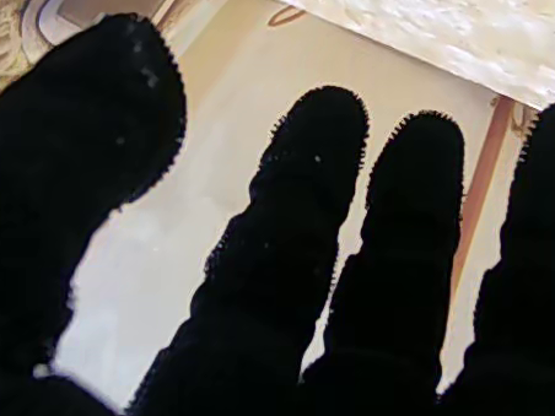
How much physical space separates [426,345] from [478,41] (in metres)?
0.274

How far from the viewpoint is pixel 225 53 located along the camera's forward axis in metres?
0.492

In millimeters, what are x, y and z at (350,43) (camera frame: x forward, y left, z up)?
(462, -52, 117)

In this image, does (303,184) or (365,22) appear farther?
(365,22)

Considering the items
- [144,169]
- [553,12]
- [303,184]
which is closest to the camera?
[144,169]

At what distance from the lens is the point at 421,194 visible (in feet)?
0.440

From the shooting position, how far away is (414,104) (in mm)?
440

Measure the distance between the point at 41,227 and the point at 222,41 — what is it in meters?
0.442

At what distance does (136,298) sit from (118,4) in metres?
0.236

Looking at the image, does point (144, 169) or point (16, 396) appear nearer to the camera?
point (16, 396)

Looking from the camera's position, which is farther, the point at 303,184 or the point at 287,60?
the point at 287,60

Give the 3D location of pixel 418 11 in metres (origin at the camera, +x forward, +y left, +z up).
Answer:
(0.361, -0.079, 0.110)

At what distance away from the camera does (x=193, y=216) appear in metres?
0.468

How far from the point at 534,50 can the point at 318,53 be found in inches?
7.04

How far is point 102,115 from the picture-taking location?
84mm

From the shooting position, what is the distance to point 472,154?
1.395 feet

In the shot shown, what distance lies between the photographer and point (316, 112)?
14.3 centimetres

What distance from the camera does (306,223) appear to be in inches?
5.08

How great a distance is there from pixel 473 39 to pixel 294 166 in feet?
0.832

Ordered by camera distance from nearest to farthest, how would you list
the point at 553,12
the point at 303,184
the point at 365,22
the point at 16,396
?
1. the point at 16,396
2. the point at 303,184
3. the point at 553,12
4. the point at 365,22

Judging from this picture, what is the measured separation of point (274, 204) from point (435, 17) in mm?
261

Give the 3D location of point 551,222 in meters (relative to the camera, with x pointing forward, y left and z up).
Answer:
(0.125, -0.052, -0.003)

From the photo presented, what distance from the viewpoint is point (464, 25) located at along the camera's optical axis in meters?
0.342
